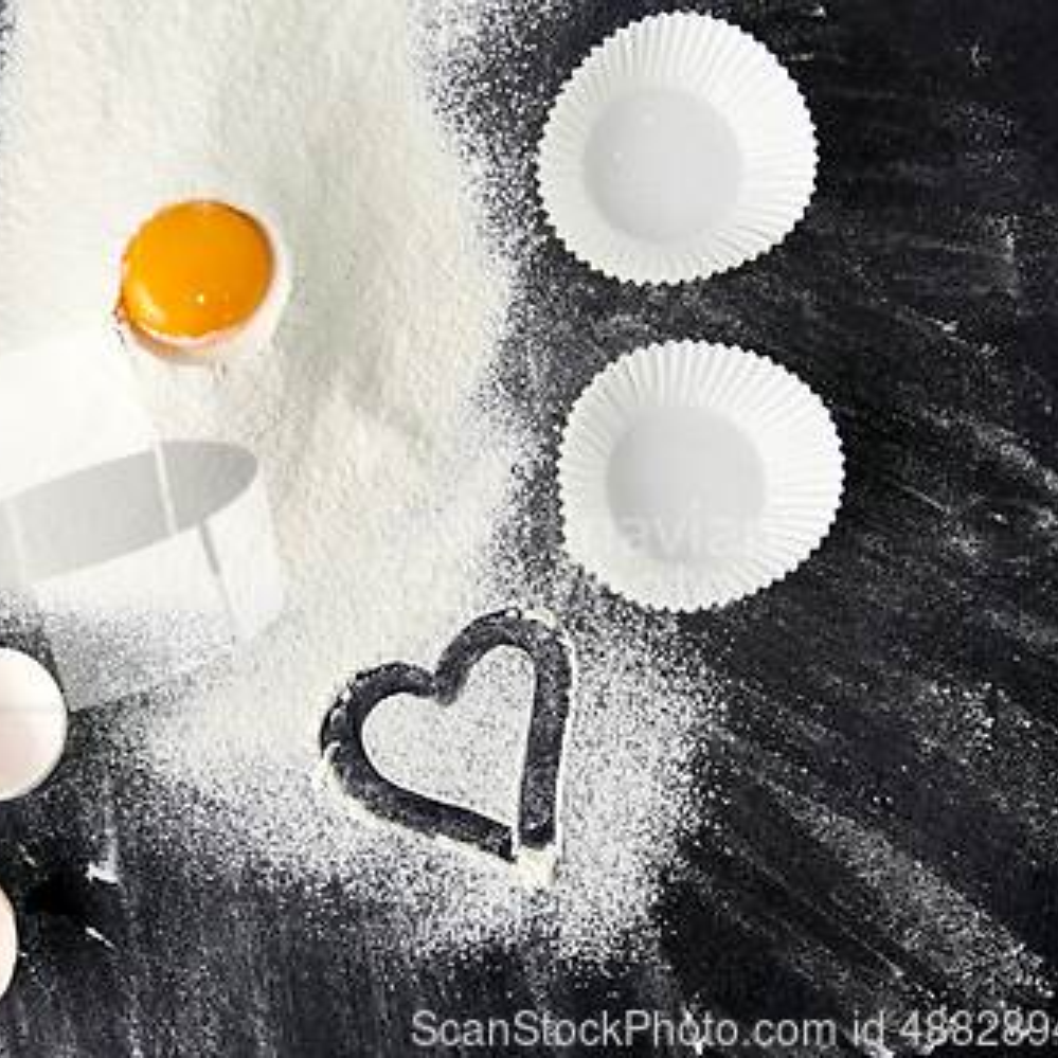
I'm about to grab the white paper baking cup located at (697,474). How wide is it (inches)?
It measures about 3.0 inches.
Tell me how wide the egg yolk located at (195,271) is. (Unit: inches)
I'd say 1.7 inches.
